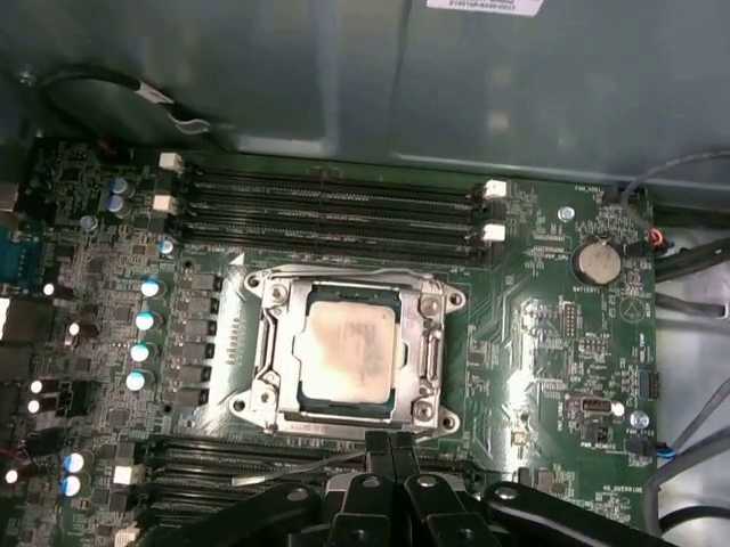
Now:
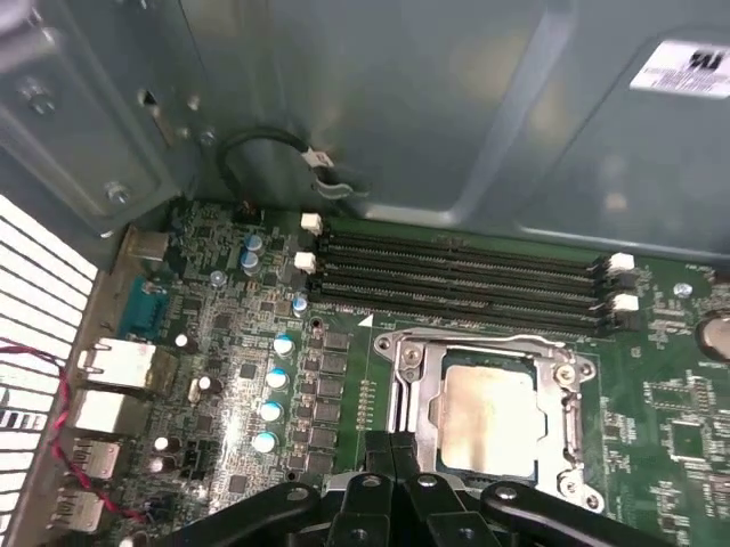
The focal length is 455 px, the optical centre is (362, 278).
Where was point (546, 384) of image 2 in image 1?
[410, 316]
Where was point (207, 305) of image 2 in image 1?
[80, 251]
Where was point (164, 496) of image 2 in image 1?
[46, 432]
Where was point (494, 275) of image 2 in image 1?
[369, 206]
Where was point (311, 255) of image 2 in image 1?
[170, 198]
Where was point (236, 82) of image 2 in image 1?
[18, 18]
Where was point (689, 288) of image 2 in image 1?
[572, 212]
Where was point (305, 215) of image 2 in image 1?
[162, 155]
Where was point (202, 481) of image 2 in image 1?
[85, 417]
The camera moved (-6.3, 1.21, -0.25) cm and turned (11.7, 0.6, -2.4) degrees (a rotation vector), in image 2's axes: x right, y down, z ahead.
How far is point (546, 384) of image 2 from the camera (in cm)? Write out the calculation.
In image 1: (410, 316)
Lens distortion: small
With the camera's turn undone = (410, 316) rotated by (-11.7, -0.6, 2.4) degrees = (403, 414)
Shift in x = 403 − 546 = -143 px
Pixels from centre = 403 − 362 = 41 px
Depth = (focal length × move right − pixels from centre × move ahead) / shift = (455 × (-6.3) − 41 × (-0.25)) / (-143) = (-2866.5 − (-10.25)) / (-143) = -2856.25 / (-143) = 20.0 cm
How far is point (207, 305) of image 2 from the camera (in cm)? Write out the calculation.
In image 1: (80, 251)
Lens distortion: small
With the camera's turn undone = (80, 251) rotated by (-11.7, -0.6, 2.4) degrees = (71, 332)
Shift in x = 71 − 207 = -136 px
Pixels from centre = 71 − 362 = -291 px
Depth = (focal length × move right − pixels from centre × move ahead) / shift = (455 × (-6.3) − (-291) × (-0.25)) / (-136) = (-2866.5 − 72.75) / (-136) = -2939.25 / (-136) = 21.6 cm
